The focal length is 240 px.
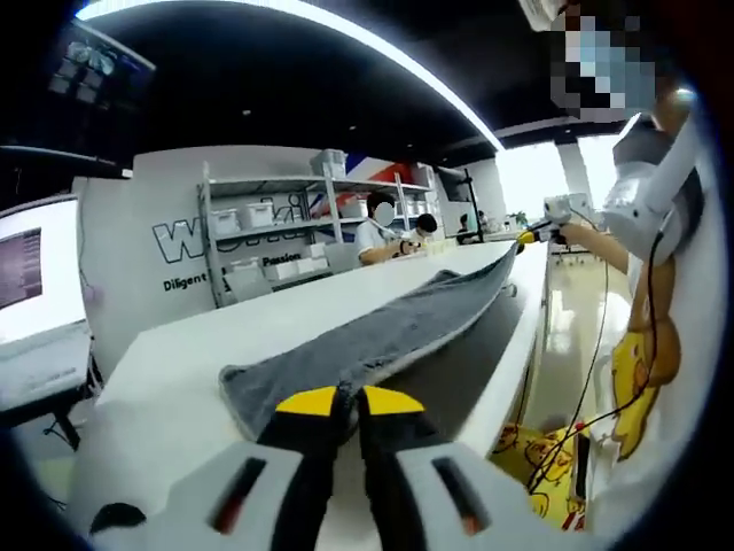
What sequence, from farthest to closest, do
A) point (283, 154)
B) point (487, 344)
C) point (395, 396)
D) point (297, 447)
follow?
point (283, 154) → point (487, 344) → point (395, 396) → point (297, 447)

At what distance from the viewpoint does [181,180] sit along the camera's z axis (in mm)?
2019

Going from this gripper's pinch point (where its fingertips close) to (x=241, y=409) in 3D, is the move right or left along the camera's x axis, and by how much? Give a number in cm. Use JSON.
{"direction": "left", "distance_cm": 14.2}

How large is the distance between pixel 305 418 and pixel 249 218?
2.491 m

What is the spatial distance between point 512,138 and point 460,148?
136.6cm

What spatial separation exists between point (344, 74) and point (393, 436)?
327.8cm

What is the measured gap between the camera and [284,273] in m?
2.512

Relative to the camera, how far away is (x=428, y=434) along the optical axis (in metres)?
0.069

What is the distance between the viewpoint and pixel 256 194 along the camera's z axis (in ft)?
9.114

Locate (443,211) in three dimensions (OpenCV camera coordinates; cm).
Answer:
(193.3, -155.2, 535.6)

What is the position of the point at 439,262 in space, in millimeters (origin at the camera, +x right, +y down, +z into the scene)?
(417, -81, 1243)

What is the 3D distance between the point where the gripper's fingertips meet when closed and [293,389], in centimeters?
18.4

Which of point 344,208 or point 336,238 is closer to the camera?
point 336,238

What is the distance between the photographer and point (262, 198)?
2.859m

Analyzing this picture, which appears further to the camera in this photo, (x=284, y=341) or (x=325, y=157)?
(x=325, y=157)

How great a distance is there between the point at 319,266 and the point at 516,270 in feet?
7.390

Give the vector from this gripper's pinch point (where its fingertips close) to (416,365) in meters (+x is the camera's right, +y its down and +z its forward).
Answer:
(0.079, 0.071, 0.189)

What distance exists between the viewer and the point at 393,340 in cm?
38.9

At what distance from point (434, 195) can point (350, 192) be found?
234.9 cm

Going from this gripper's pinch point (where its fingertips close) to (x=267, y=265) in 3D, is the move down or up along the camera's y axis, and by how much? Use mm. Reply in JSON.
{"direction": "up", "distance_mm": 188}

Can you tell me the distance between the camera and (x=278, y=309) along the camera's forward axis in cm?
84.1

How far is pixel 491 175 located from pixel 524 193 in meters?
0.953

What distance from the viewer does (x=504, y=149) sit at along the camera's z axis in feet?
14.488

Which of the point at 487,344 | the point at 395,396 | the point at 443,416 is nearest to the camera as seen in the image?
the point at 395,396

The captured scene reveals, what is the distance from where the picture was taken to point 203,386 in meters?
0.322

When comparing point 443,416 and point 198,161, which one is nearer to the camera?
point 443,416

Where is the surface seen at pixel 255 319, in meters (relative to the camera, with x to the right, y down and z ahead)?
(-0.354, 0.140, 0.744)
